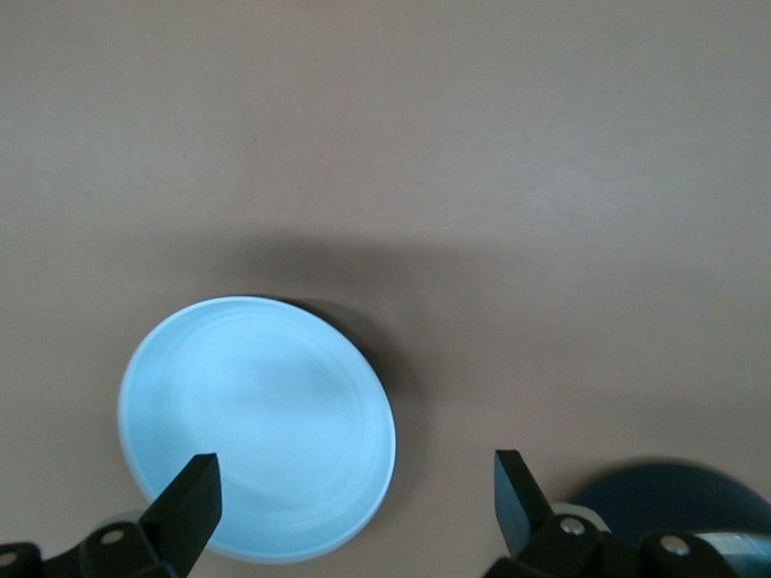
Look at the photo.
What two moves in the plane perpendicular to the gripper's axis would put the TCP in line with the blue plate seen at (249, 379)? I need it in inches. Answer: The gripper should go 3.5 inches to the left and 1.0 inches down.
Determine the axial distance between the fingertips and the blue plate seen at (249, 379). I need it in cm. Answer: The blue plate seen at (249, 379): 17.7 centimeters.
